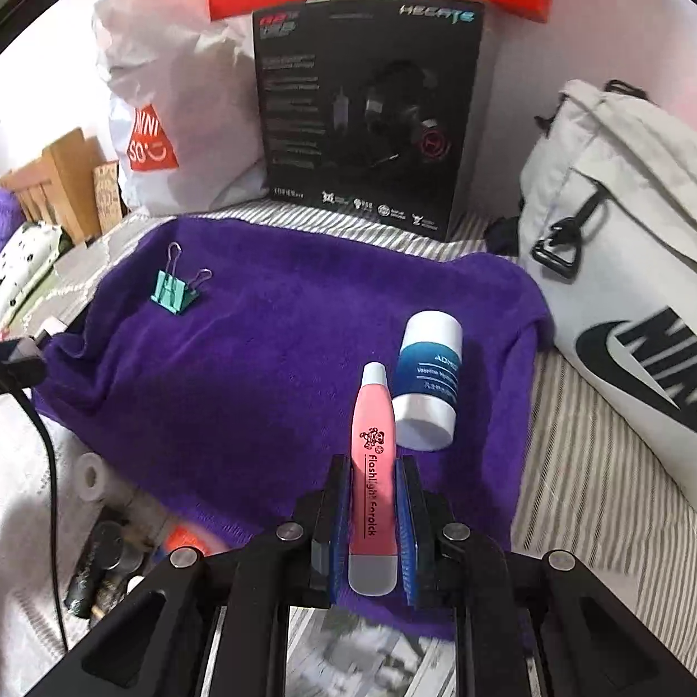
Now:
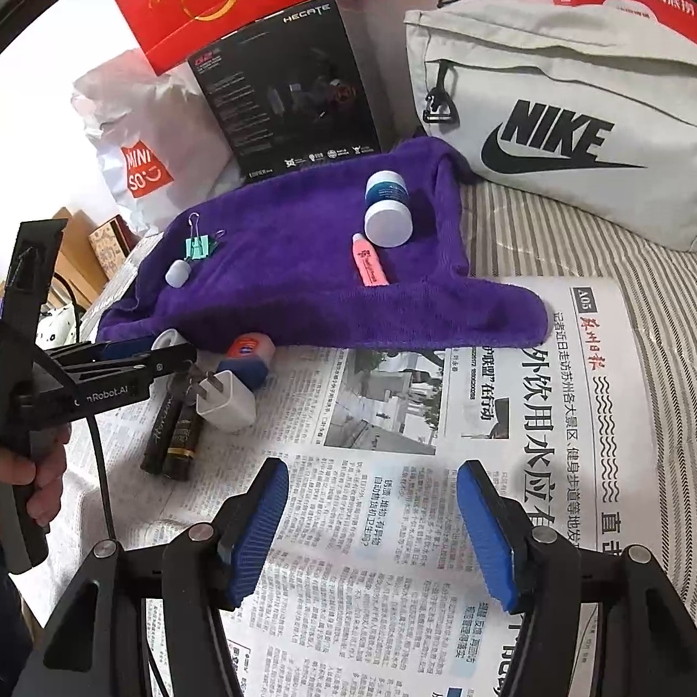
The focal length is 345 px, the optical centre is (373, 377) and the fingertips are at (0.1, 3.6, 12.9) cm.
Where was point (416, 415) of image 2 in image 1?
out of view
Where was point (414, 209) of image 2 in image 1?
[461, 401]
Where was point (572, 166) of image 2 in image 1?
[674, 416]
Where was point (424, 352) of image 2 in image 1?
[408, 635]
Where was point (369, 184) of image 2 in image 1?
[414, 330]
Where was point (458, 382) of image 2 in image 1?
[431, 679]
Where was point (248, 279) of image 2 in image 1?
[217, 390]
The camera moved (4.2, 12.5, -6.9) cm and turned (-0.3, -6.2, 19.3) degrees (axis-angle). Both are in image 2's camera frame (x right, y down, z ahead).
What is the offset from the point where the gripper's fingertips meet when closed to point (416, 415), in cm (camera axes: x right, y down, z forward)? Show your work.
Same point in image 1: out of view, so can't triangulate
Depth by eye: about 17.9 cm
Right of the camera = (x - centre x) * depth / focal length = (416 - 373) * 17.9 / 345 = 2.2 cm
Down from the camera = (y - centre y) * depth / focal length = (415 - 377) * 17.9 / 345 = 2.0 cm
From the fingertips = (right, down, depth) - fingertips = (2.2, 2.0, 17.9) - (0.1, 3.6, 12.9) = (2.1, -1.6, 5.0) cm
Is that point where the fingertips would close? no
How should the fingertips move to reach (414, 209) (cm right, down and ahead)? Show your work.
Same point in image 1: (461, 401)
Lens distortion: too large to triangulate
Depth by eye: about 27.2 cm
Right of the camera: about 3.5 cm
Down from the camera: about -14.6 cm
From the fingertips = (right, down, depth) - fingertips = (3.5, -14.6, 27.2) - (0.1, 3.6, 12.9) = (3.4, -18.2, 14.3) cm
Is that point where the fingertips would close? no
